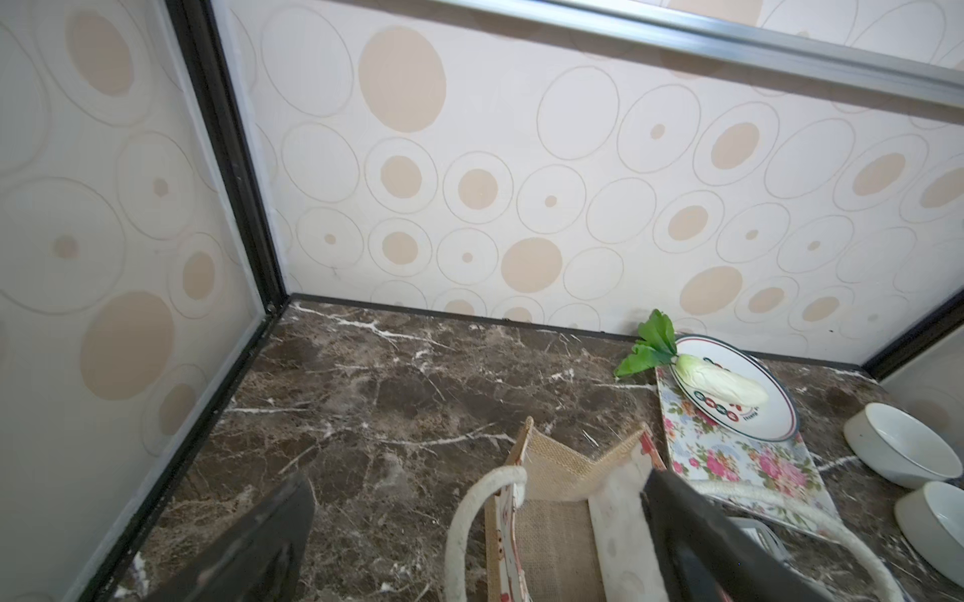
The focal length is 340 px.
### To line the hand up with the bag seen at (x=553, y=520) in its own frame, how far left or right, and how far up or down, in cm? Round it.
8 centimeters to the right, 28 centimeters down

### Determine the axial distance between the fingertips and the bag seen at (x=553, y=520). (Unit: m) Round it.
0.17 meters

